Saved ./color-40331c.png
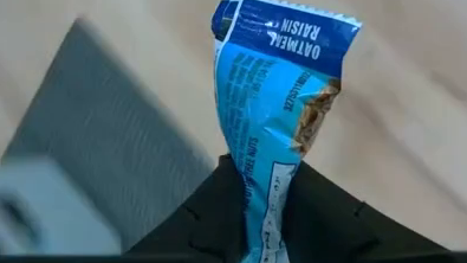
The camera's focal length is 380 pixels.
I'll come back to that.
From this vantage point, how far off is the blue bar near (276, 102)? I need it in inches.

around 3.5 in

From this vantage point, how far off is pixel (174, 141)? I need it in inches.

around 10.9 in

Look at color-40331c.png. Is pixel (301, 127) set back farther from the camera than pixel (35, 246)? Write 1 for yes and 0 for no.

0

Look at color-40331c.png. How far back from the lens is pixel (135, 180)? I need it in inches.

around 11.8 in

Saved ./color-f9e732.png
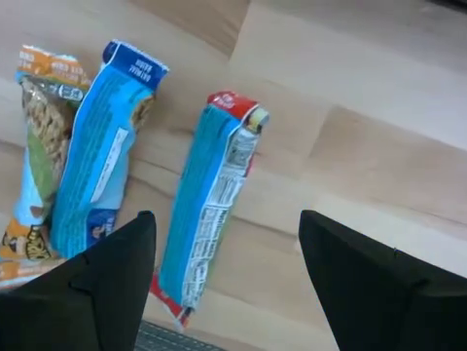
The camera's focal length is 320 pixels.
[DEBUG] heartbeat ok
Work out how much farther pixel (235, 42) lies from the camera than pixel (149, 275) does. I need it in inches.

around 2.3 in

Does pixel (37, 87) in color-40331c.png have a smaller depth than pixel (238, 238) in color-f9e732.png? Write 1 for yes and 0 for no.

0

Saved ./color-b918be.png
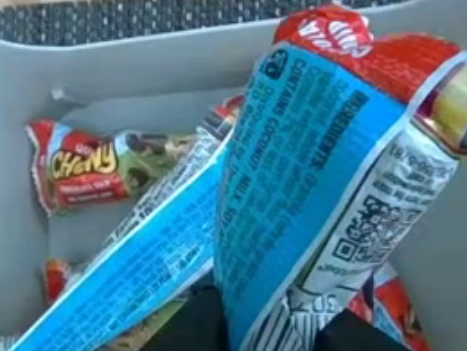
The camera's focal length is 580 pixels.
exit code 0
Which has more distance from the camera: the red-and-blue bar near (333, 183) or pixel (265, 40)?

pixel (265, 40)

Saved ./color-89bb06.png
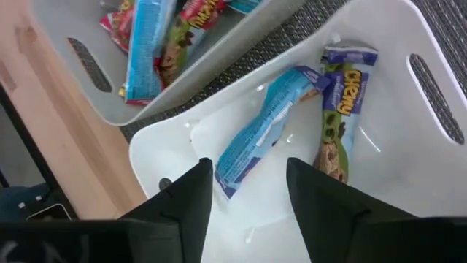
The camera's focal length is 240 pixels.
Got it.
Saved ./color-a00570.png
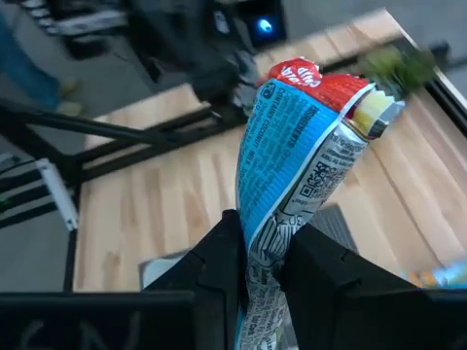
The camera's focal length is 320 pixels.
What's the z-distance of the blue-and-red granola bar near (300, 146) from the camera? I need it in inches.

around 2.9 in

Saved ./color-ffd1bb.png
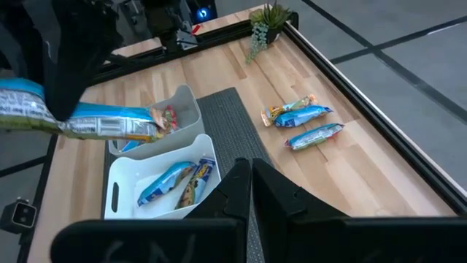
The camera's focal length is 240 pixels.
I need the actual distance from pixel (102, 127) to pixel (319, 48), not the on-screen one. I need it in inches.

around 86.5 in

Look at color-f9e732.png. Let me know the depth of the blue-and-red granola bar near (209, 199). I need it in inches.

around 6.1 in

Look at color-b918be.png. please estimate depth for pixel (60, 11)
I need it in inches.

around 9.9 in

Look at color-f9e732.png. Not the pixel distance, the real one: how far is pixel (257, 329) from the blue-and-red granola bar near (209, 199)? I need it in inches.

around 4.3 in

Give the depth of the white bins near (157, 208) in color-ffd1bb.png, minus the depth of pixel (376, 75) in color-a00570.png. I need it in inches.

-3.5 in

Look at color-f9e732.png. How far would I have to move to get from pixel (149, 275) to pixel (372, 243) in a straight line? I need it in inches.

around 2.4 in

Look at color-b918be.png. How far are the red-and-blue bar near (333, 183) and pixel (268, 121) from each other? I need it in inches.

around 0.6 in

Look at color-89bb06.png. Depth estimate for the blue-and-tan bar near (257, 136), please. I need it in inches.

around 7.6 in

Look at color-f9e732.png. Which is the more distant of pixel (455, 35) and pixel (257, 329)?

pixel (257, 329)

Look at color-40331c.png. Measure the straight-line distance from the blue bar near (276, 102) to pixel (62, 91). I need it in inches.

around 10.7 in

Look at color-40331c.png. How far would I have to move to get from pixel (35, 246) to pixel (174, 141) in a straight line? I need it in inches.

around 6.6 in

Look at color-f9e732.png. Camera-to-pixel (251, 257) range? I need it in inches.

around 7.6 in

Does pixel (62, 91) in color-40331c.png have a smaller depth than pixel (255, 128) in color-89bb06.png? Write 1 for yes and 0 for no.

0

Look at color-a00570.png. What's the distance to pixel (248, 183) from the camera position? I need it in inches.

around 3.4 in

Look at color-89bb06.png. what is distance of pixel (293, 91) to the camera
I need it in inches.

around 7.1 in

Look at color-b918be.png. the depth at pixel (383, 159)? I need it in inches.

around 2.8 in

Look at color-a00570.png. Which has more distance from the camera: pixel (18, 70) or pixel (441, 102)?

pixel (18, 70)

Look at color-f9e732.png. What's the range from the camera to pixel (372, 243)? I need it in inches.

around 3.3 in

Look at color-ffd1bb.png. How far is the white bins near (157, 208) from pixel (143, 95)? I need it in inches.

around 14.4 in

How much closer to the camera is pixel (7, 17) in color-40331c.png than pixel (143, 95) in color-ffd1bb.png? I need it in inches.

14.2 in

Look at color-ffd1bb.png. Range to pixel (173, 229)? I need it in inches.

around 1.3 in

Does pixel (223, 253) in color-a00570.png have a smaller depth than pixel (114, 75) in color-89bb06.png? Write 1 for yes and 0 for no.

1

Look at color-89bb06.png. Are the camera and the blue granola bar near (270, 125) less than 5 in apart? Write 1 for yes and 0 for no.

0

